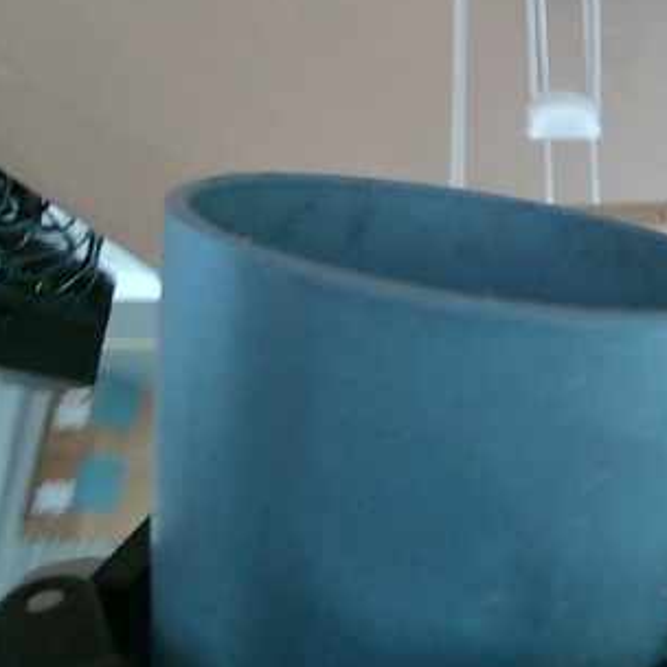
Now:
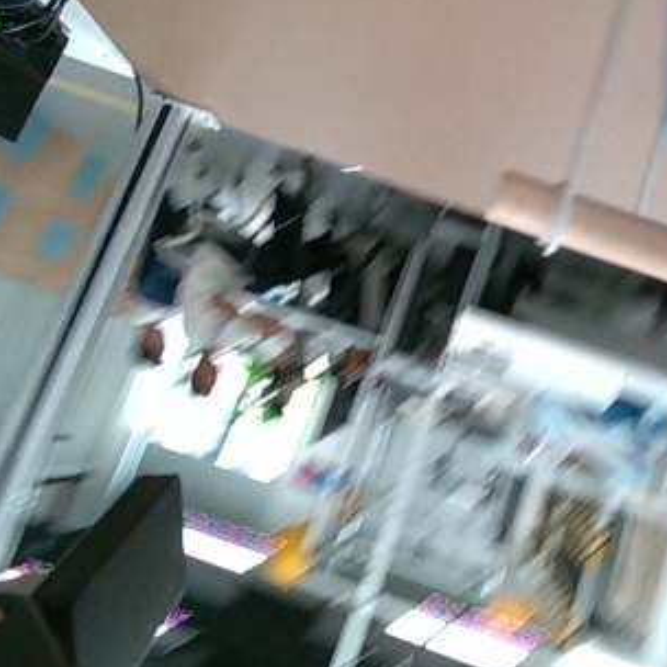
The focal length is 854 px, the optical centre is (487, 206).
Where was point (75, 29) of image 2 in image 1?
[116, 269]
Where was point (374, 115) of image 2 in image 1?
hidden
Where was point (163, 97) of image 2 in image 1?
hidden
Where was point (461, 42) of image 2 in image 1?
[424, 156]
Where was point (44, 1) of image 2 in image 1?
[82, 253]
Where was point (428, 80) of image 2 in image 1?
hidden
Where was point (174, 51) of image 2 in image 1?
hidden
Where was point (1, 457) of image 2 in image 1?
out of view
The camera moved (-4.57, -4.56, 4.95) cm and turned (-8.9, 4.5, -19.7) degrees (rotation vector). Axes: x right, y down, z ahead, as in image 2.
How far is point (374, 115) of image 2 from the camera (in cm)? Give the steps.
Match in image 1: hidden, so can't triangulate
Estimated depth ≈ 74.7 cm
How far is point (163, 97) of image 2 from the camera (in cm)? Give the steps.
Match in image 1: hidden, so can't triangulate
Estimated depth ≈ 90.6 cm
